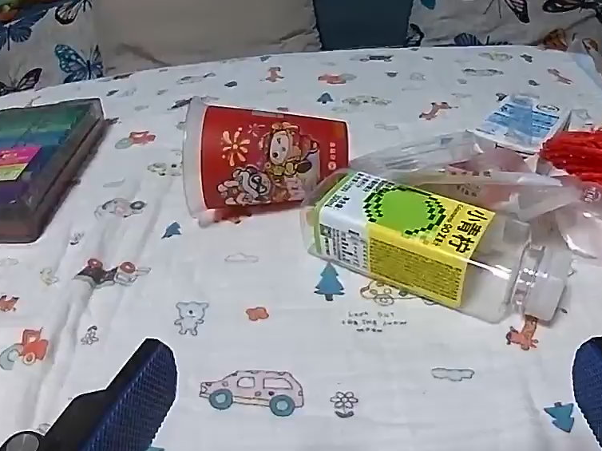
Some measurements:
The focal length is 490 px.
Query: Scanning upward from the bottom edge of the image, which of the bottle @ <466, 258> or the red cartoon-printed cup do you hit first?
Result: The bottle.
Query: Which side edge of the image, left or right, would the bottle @ <466, 258> reach if pushed sideways along the longest route out?
Result: Left.
Query: After a pan to centre the bottle @ <466, 258> that stops halfway, on which side of centre does the bottle @ <466, 258> remain, left or right?
Result: Right.
Query: Ranking the objects by how close they appear to the image's bottom edge, closest first, does the bottle @ <466, 258> rank above the red cartoon-printed cup?
Result: Yes.
